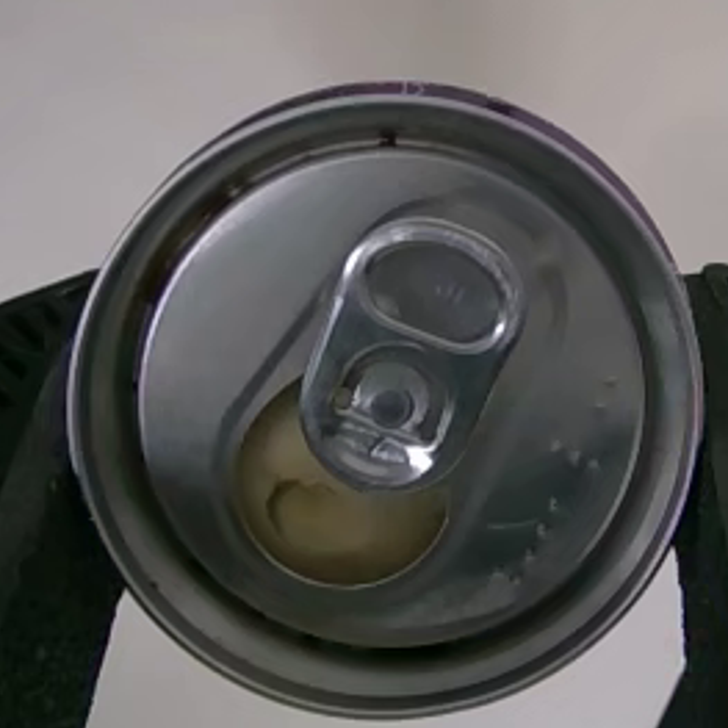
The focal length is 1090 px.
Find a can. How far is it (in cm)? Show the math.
Pixel: (386, 369)
Edge pixels: (106, 543), (670, 261)
Size in the image = sqrt((670 - 106)^2 + (543 - 261)^2) = 631 px
True size ≈ 5.3 cm
Depth = focal length * true size / size in the image = 1090 * 5.3 / 631 = 9.2 cm
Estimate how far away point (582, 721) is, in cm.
33.9
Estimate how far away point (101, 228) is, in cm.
34.0
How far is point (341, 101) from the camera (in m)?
0.094
